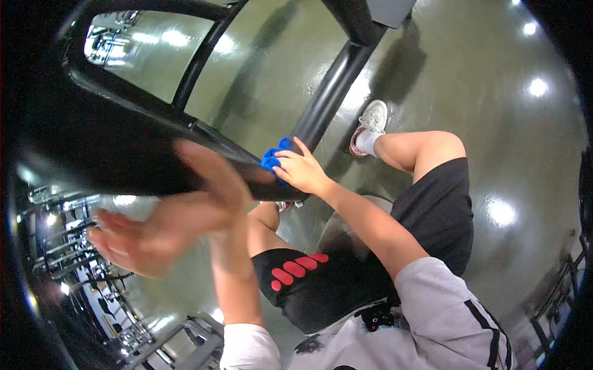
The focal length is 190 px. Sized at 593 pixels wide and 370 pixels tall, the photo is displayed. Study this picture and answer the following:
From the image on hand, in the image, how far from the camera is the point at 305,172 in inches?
16.39

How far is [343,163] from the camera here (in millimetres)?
759

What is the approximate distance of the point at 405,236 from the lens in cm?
24.6

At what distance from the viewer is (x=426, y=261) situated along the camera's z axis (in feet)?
0.651

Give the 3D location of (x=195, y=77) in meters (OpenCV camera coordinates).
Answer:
(-0.449, -0.483, 0.573)

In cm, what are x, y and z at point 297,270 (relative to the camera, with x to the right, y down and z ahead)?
(-1.4, 15.5, 37.0)

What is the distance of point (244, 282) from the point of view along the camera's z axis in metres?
0.215

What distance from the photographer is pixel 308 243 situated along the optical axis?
83.8 centimetres

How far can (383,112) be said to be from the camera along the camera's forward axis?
62.9cm

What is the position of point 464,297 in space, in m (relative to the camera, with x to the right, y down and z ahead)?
(0.180, 0.115, 0.132)

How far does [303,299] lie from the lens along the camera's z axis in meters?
0.350

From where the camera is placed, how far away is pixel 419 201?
1.043ft

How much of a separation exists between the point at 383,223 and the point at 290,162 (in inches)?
9.76
